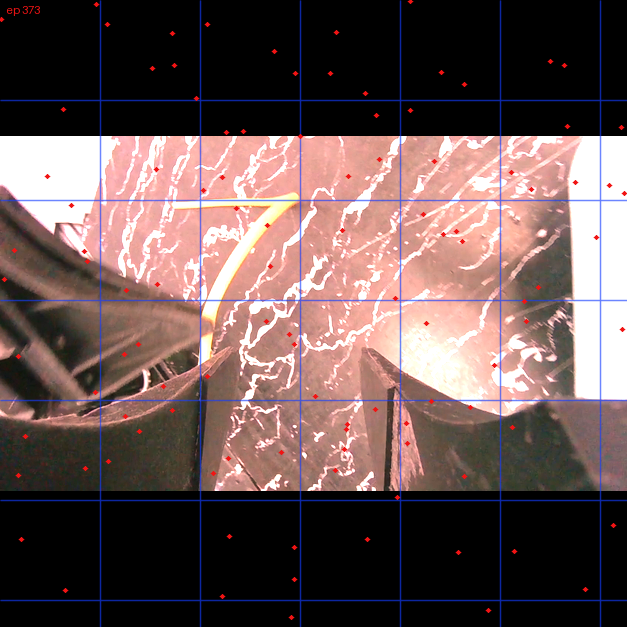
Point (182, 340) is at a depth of 19.8 centimetres.
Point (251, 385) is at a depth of 39.3 centimetres.
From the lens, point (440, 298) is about 26.8 centimetres away.
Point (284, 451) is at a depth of 38.1 centimetres.
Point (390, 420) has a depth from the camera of 9.2 centimetres.
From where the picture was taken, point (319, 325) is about 33.2 centimetres away.
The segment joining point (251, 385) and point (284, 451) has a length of 8.8 centimetres.
